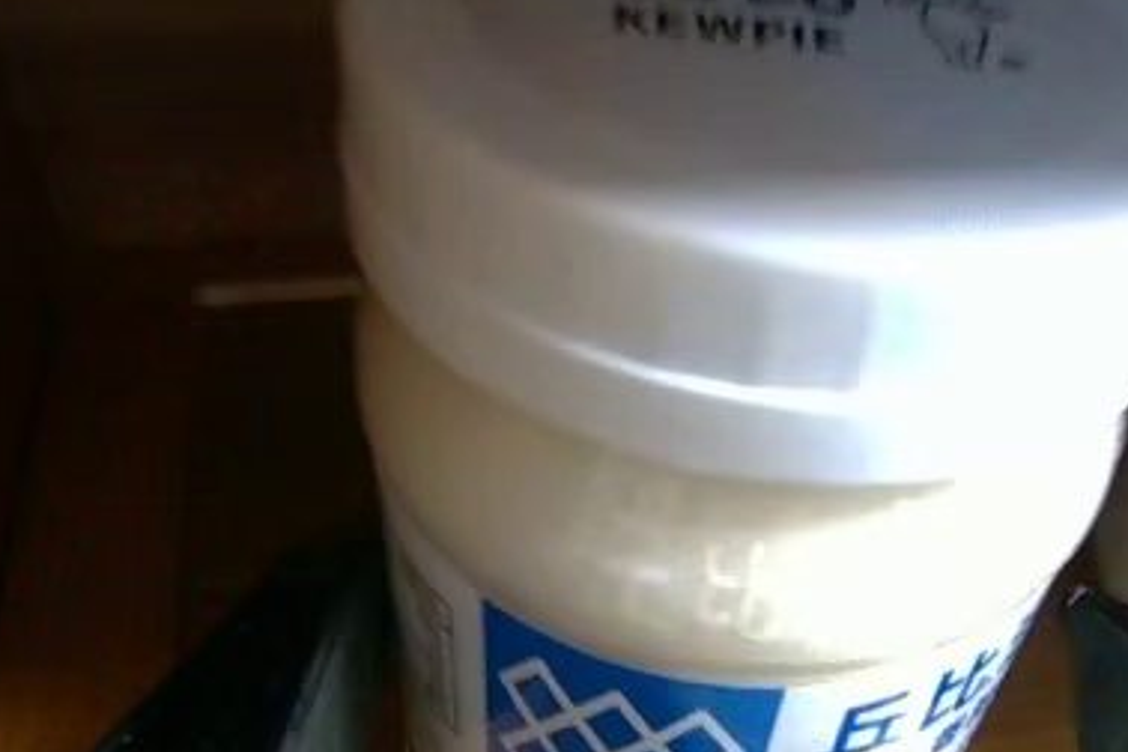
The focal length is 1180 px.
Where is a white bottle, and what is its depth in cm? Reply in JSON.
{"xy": [792, 192], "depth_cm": 6.0}
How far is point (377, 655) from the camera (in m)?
0.10
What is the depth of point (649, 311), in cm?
6.0
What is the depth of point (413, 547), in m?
0.08
